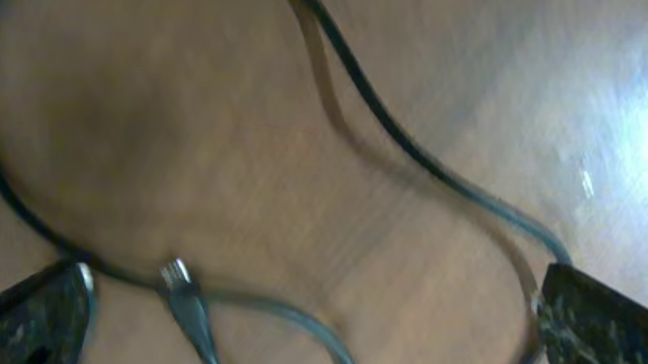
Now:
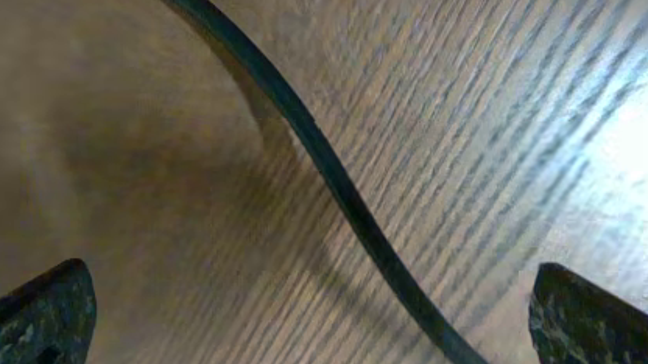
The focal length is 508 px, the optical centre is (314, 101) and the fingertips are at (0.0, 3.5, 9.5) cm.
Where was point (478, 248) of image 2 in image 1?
[441, 100]
